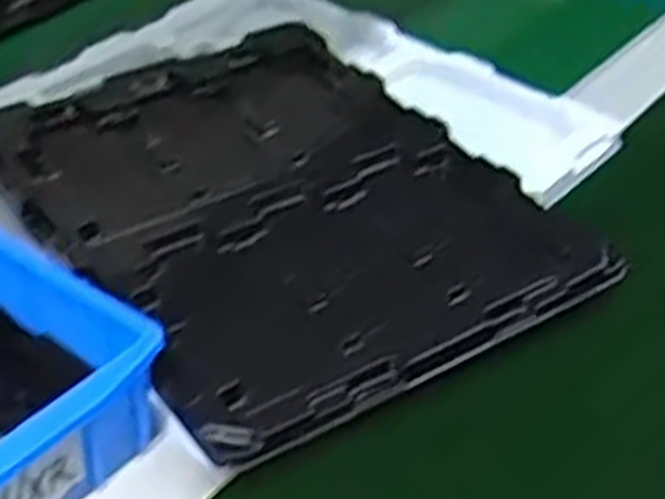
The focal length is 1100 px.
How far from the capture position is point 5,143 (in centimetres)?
55.7

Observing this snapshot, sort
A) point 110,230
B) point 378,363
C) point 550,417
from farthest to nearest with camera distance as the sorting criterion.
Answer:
point 550,417 → point 110,230 → point 378,363

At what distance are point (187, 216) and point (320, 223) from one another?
6.4 cm

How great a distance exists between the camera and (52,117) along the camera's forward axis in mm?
596

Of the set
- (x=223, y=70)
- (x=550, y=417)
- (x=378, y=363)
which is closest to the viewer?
(x=378, y=363)

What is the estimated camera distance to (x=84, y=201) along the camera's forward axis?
533 mm

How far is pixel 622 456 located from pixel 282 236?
0.206 meters

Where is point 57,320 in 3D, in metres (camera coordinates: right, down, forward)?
(-0.111, 0.029, 0.442)

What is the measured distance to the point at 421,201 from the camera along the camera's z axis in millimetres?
550

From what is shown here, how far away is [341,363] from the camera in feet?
1.500

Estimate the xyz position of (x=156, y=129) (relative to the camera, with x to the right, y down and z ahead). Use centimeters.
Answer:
(-9.5, -6.5, 60.0)

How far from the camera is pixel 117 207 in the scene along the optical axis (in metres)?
0.534

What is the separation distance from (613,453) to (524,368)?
2.47 inches

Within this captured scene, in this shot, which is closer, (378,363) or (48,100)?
(378,363)

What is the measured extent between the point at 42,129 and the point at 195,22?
0.154 meters

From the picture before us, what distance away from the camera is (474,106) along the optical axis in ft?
2.030

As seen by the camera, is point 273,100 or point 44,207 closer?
point 44,207

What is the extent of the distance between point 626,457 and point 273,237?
8.32 inches

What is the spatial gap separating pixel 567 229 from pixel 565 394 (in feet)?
0.296

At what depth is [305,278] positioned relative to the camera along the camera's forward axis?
50.2 cm

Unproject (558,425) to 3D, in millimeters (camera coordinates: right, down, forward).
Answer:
(119, 92, 572)

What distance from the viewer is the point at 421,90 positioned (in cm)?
63.7
